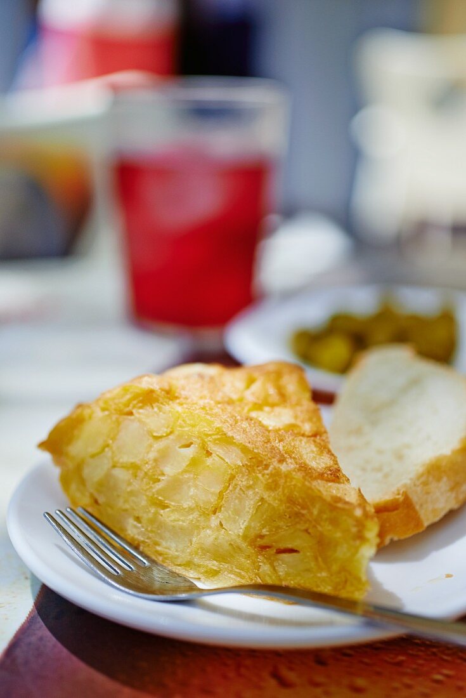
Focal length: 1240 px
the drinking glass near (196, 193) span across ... 0.078m.
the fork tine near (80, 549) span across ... 0.003m.
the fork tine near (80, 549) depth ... 0.382m.
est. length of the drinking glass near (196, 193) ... 0.122m.
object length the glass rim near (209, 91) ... 0.086m.
